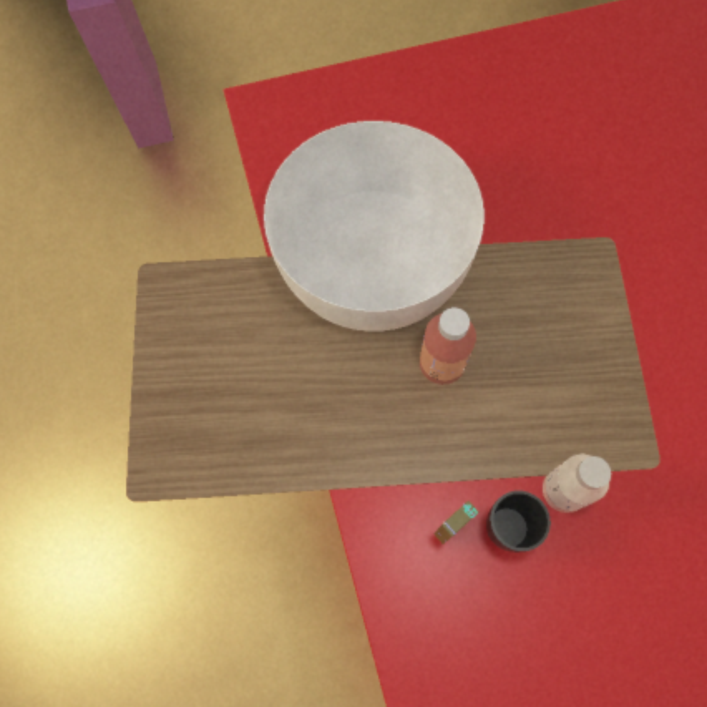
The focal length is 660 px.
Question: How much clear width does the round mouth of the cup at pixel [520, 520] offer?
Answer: Around 5.3 centimeters

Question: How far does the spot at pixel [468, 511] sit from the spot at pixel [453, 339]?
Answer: Around 17.2 centimeters

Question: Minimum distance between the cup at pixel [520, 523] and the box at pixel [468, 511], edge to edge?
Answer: Around 1.4 centimeters

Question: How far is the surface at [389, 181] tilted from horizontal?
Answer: Around 64 degrees

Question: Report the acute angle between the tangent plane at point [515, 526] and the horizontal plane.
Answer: Around 1 degree

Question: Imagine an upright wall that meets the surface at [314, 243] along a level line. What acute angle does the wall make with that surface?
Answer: Around 90 degrees

